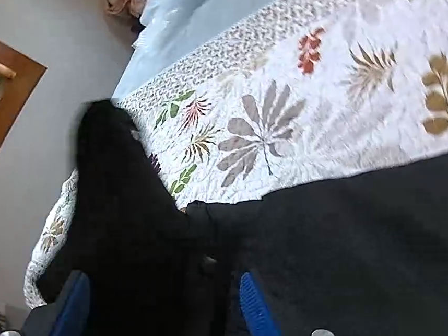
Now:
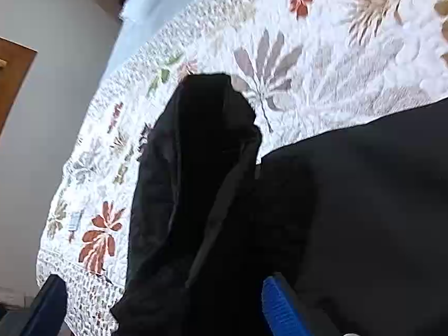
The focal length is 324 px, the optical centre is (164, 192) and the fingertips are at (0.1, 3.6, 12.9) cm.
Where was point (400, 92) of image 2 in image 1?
[383, 150]
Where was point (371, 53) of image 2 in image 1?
[364, 114]
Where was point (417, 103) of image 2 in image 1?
[397, 160]
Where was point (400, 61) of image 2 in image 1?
[387, 123]
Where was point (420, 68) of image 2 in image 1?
[402, 130]
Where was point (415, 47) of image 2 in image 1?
[401, 111]
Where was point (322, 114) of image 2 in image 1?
[316, 163]
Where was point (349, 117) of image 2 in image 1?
[339, 168]
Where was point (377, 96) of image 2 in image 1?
[364, 152]
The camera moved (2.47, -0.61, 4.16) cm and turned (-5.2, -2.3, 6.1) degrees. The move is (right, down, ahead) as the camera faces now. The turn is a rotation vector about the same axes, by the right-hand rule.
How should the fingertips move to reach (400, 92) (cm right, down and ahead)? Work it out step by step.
In image 1: (383, 150)
Lens distortion: too large to triangulate
Estimated depth: about 17.5 cm
Right of the camera: about 16.7 cm
Down from the camera: about -7.1 cm
From the fingertips = (right, down, depth) - fingertips = (16.7, -7.1, 17.5) - (0.1, 3.6, 12.9) = (16.6, -10.7, 4.6) cm
If I closed now, would that point be between the fingertips? no
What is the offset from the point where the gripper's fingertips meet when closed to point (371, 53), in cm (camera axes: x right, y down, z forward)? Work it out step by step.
In image 1: (364, 114)
Lens distortion: too large to triangulate
Estimated depth: about 20.8 cm
Right of the camera: about 17.0 cm
Down from the camera: about -11.5 cm
From the fingertips = (right, down, depth) - fingertips = (17.0, -11.5, 20.8) - (0.1, 3.6, 12.9) = (16.9, -15.1, 7.9) cm
If I closed now, would that point be between the fingertips? no
